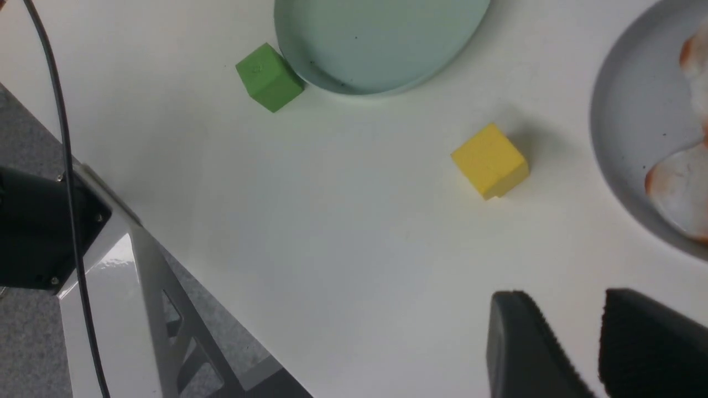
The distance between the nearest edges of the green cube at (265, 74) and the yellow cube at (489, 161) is 154 millimetres.
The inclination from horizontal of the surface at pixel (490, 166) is 1 deg.
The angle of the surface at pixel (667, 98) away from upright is 89 deg.
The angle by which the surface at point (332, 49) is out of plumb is 90 deg.
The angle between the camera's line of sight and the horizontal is 63 deg.
